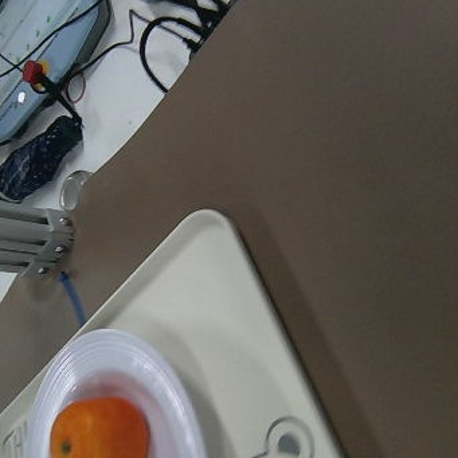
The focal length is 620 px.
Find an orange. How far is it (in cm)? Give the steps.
Location: (100, 435)
Edges: (50, 445), (148, 445)
Size in pixels = 148 − 50 = 98 px
True size ≈ 7.1 cm
Depth = focal length × true size / size in pixels = 620 × 7.1 / 98 = 44.9 cm
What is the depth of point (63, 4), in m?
0.773
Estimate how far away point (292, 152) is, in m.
0.395
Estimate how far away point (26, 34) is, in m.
0.837
